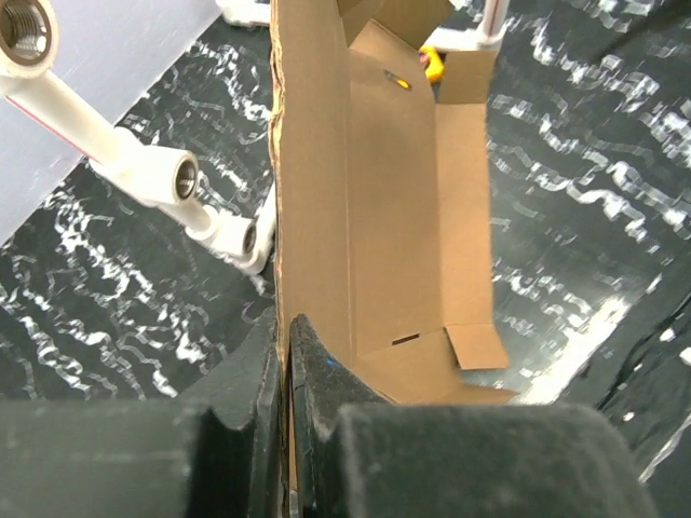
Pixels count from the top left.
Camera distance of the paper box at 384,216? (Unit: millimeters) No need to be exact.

about 426 millimetres

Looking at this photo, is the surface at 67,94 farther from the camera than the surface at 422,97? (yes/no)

no

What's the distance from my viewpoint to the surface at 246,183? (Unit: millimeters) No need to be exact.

about 638 millimetres

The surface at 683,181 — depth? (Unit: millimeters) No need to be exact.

about 576 millimetres

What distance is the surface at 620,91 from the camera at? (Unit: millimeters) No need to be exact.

about 615 millimetres

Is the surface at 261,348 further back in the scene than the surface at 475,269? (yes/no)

no

